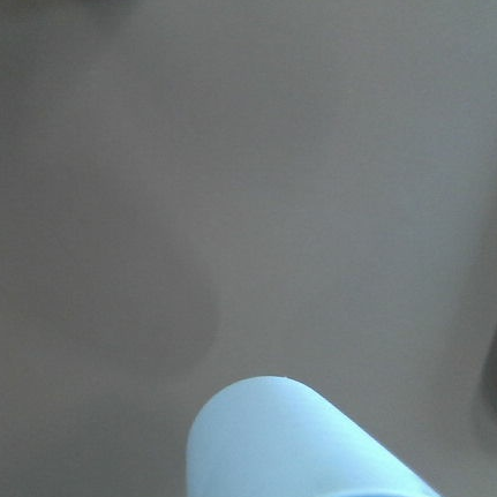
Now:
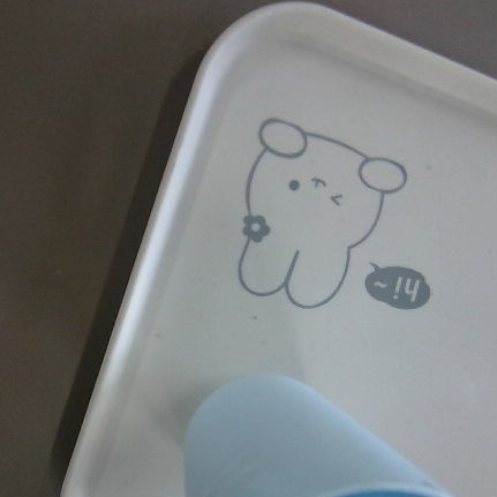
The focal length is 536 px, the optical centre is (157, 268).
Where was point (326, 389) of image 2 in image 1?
out of view
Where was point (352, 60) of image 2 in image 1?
out of view
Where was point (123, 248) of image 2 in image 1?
out of view
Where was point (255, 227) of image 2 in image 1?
out of view
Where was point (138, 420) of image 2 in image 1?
out of view
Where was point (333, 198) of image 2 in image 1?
out of view
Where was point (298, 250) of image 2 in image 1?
out of view
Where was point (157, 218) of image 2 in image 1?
out of view
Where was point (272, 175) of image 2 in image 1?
out of view
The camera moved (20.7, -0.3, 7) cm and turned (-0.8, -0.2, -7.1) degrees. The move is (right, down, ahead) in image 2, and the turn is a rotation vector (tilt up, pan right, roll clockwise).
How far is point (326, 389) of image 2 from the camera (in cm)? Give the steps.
Same point in image 1: out of view, so can't triangulate
Estimated depth ≈ 21.8 cm
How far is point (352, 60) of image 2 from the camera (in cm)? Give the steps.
Same point in image 1: out of view, so can't triangulate
Estimated depth ≈ 18.7 cm
